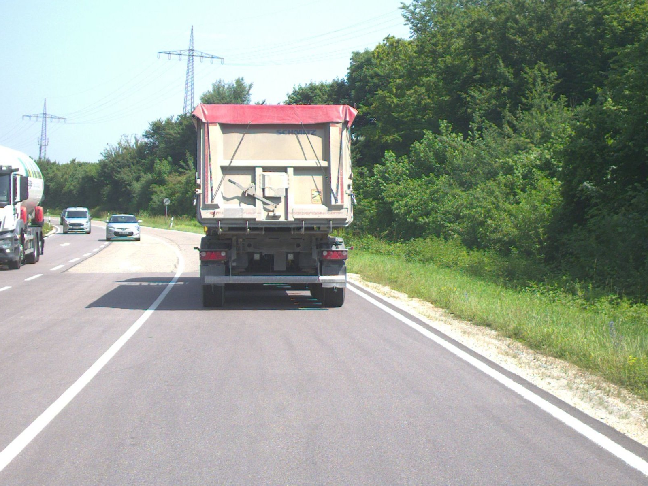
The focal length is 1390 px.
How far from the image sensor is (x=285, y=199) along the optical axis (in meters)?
21.9

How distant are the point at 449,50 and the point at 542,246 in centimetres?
3147

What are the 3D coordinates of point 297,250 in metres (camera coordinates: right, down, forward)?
(-0.44, 0.11, 22.56)

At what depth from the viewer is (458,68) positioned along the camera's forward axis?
67729 mm

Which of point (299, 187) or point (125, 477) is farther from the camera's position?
point (299, 187)

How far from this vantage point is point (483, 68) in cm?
6694

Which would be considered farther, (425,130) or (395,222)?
(425,130)

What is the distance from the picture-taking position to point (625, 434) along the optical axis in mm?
10064

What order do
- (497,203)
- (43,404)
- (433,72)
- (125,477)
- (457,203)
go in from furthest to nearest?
(433,72)
(457,203)
(497,203)
(43,404)
(125,477)

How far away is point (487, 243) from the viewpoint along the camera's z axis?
43651mm

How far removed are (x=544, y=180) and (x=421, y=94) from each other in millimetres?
22636

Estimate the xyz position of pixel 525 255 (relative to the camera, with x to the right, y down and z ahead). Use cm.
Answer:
(540, 34, 3727)

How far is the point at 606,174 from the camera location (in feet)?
113

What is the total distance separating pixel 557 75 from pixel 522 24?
6.18 m

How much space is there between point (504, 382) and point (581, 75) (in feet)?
171

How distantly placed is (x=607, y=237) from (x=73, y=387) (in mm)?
20835

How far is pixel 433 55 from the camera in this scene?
221ft

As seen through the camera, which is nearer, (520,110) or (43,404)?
(43,404)

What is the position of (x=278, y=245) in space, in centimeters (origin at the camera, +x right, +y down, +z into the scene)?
(-74, 4, 2257)

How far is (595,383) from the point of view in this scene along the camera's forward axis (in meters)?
13.6

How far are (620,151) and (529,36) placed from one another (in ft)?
94.7

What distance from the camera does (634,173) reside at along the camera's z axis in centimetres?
3373

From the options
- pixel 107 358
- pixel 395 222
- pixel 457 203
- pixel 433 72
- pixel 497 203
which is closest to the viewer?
pixel 107 358
